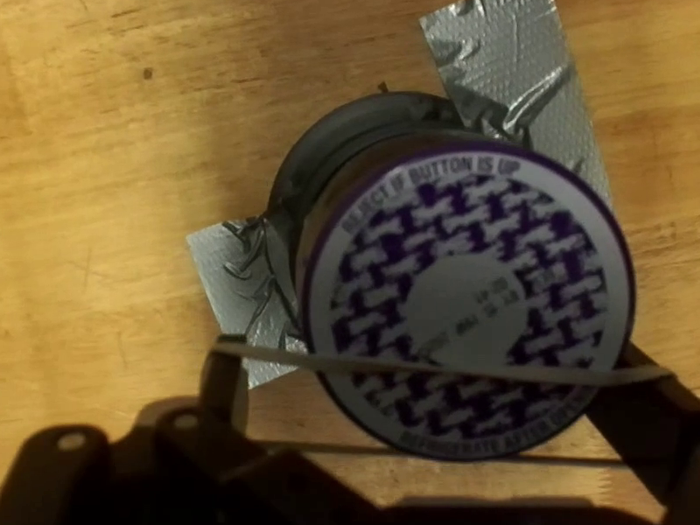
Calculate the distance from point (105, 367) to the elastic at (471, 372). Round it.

19 cm

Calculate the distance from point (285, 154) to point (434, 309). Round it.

14 cm

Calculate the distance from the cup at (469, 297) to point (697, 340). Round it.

19 cm

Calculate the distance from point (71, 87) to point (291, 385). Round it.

15 cm

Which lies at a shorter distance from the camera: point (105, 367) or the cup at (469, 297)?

The cup at (469, 297)

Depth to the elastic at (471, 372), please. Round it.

13 cm

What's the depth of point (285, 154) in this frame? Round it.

25 cm

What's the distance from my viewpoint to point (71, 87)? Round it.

24 cm

